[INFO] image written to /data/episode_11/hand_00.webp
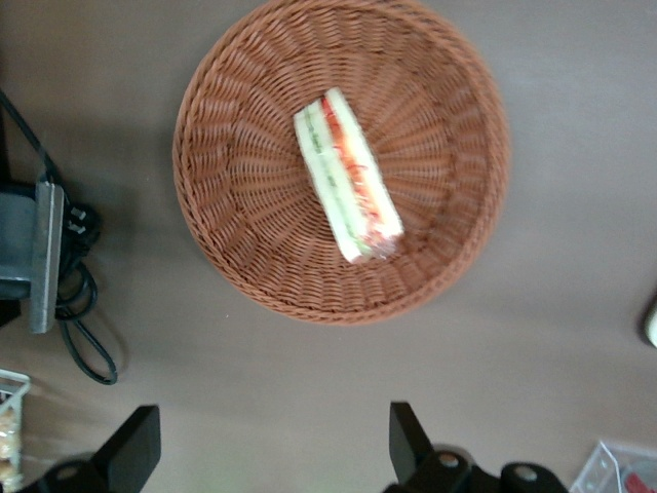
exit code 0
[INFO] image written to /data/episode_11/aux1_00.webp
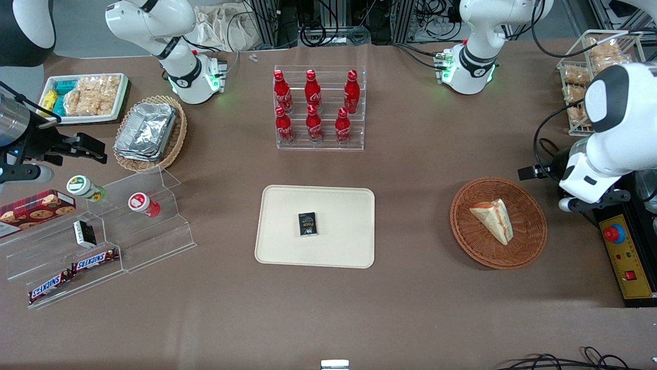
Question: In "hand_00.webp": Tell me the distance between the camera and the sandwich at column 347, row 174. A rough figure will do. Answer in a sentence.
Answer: The estimated depth of the sandwich at column 347, row 174 from the camera is 0.31 m.

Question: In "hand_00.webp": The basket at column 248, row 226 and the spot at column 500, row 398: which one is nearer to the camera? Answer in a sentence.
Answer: Of the basket at column 248, row 226 and the spot at column 500, row 398, the lower depth value goes to the basket at column 248, row 226.

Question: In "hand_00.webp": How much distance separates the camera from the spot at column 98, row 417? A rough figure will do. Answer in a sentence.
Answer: The range from the camera to the spot at column 98, row 417 is 0.52 m.

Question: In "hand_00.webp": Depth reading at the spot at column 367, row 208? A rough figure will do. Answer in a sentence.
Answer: The range from the camera to the spot at column 367, row 208 is 0.30 m.

